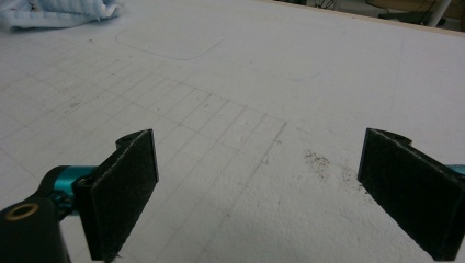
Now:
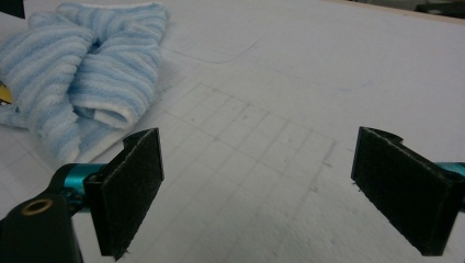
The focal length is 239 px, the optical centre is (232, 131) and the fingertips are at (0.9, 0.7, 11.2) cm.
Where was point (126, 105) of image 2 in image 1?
[92, 98]
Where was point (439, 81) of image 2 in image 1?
[377, 72]
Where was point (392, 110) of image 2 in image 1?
[336, 96]
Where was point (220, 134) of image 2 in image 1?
[184, 120]
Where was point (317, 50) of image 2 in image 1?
[275, 48]
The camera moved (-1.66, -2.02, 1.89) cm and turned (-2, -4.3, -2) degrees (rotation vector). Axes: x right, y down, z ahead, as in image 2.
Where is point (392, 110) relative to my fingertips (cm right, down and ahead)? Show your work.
Same point in image 1: (336, 96)
Lens distortion: small
Without the rotation = (336, 96) rotated by (2, 4.3, 2) degrees = (360, 90)
Shift in x = 360 - 392 = -32 px
Pixels from centre = 360 - 232 = 128 px
Depth = (focal length × move right - pixels from centre × move ahead) / shift = (239 × (-1.66) - 128 × 1.89) / (-32) = (-396.74 - 241.92) / (-32) = -638.66 / (-32) = 20.0 cm
Right of the camera = (x - centre x) × depth / focal length = (392 - 232) × 20.0 / 239 = 13.4 cm
Down from the camera = (y - centre y) × depth / focal length = (110 - 131) × 20.0 / 239 = -1.8 cm
From the fingertips = (right, down, depth) - fingertips = (13.4, -1.8, 20.0) - (0.9, 0.7, 11.2) = (12.5, -2.5, 8.8) cm
If I closed now, would that point be between the fingertips? no
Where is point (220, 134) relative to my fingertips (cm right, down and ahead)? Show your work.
Same point in image 1: (184, 120)
Lens distortion: small
Without the rotation = (184, 120) rotated by (2, 4.3, 2) degrees = (203, 110)
Shift in y = 110 - 134 = -24 px
Pixels from centre = 110 - 131 = -21 px
Depth = (focal length × move down - pixels from centre × move ahead) / shift = (239 × (-2.02) - (-21) × 1.89) / (-24) = (-482.78 - (-39.69)) / (-24) = -443.09 / (-24) = 18.5 cm
Right of the camera = (x - centre x) × depth / focal length = (220 - 232) × 18.5 / 239 = -0.9 cm
Down from the camera = (y - centre y) × depth / focal length = (134 - 131) × 18.5 / 239 = 0.2 cm
From the fingertips = (right, down, depth) - fingertips = (-0.9, 0.2, 18.5) - (0.9, 0.7, 11.2) = (-1.8, -0.5, 7.3) cm
If I closed now, would that point be between the fingertips? no
